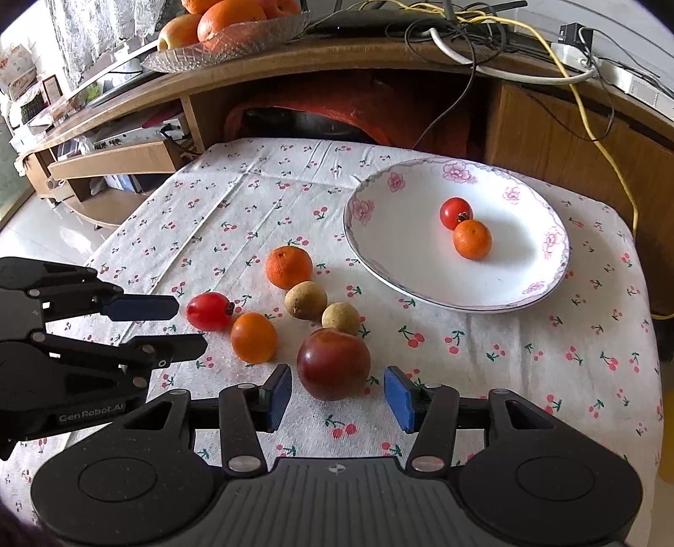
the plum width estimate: 4.0 cm
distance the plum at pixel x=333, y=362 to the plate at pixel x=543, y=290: 14.2 cm
